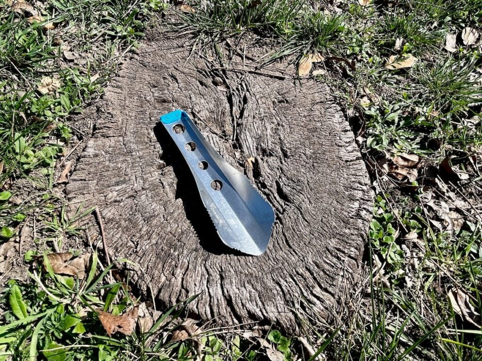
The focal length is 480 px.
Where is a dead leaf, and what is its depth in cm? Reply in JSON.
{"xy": [67, 265], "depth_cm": 50.2}
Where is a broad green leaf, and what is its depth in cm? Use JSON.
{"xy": [17, 302], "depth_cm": 48.3}
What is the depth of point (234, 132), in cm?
56.5
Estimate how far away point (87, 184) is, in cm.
51.6
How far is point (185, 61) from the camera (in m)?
0.608
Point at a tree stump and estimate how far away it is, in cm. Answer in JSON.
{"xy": [278, 172], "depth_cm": 53.3}
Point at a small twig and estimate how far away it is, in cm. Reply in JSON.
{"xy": [103, 239], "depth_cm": 49.6}
